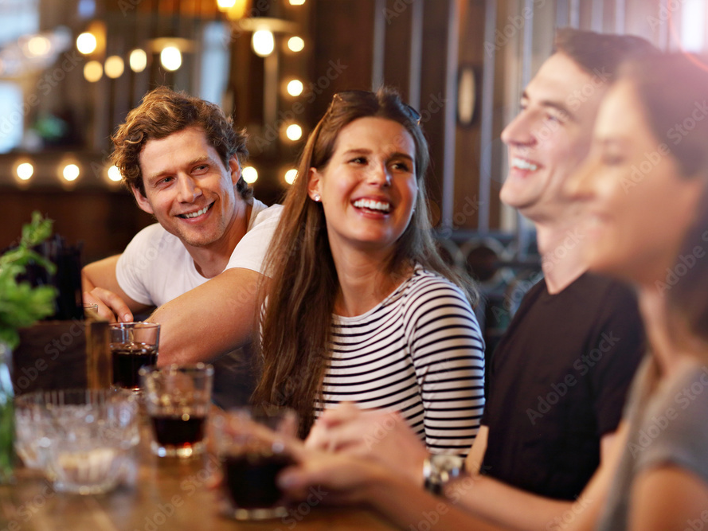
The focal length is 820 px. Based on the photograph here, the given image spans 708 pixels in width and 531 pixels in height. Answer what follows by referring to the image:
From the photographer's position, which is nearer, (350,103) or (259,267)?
(350,103)

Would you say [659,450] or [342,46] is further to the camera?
[342,46]

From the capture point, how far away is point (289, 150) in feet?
16.9

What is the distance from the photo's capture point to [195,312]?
77.0 inches

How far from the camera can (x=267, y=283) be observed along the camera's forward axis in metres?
1.88

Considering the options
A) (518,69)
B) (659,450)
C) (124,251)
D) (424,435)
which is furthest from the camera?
(518,69)

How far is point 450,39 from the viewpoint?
184 inches

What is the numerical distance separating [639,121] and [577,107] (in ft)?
0.86

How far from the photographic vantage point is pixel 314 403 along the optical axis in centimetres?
169

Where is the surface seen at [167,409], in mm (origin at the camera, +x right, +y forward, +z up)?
(-255, 1124, -197)

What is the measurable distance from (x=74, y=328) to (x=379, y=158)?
0.70m

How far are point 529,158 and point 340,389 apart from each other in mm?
695

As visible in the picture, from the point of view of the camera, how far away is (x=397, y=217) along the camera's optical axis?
66.5 inches

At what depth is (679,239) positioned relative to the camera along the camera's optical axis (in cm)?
80

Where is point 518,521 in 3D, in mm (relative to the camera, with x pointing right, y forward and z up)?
(215, 1082, -337)

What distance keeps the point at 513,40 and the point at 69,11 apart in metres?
2.81

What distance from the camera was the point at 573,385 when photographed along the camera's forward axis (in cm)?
108

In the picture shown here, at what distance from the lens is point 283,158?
516 cm

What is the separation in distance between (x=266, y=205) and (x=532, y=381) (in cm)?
143

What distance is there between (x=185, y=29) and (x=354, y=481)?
15.9 feet

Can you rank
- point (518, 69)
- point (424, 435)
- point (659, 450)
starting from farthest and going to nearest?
point (518, 69) > point (424, 435) > point (659, 450)

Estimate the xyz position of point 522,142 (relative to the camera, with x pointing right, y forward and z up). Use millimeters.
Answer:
(243, 1194, 179)

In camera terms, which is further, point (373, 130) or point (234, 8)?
point (234, 8)
